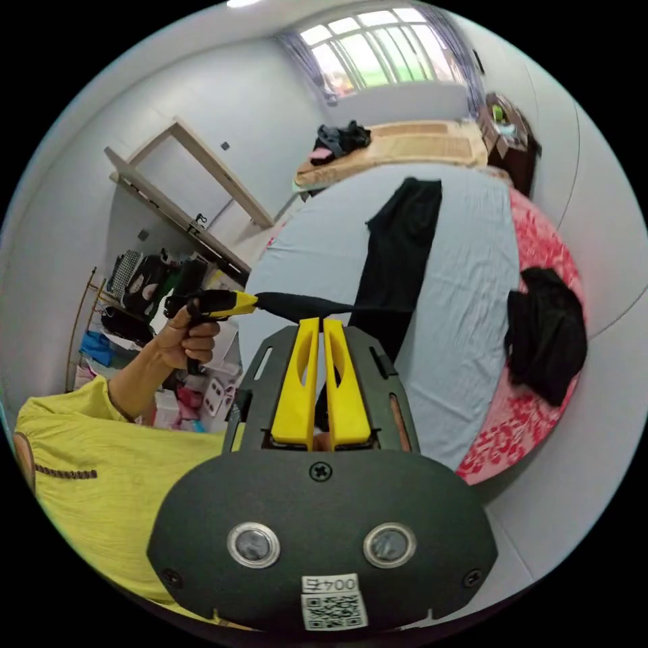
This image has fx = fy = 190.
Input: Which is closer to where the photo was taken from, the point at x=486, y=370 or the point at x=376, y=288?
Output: The point at x=486, y=370.
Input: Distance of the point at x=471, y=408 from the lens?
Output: 0.402 m.
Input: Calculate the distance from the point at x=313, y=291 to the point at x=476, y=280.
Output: 0.636 m.
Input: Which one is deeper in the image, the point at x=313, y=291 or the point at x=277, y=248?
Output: The point at x=277, y=248.
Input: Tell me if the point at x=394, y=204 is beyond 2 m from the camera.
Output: No.
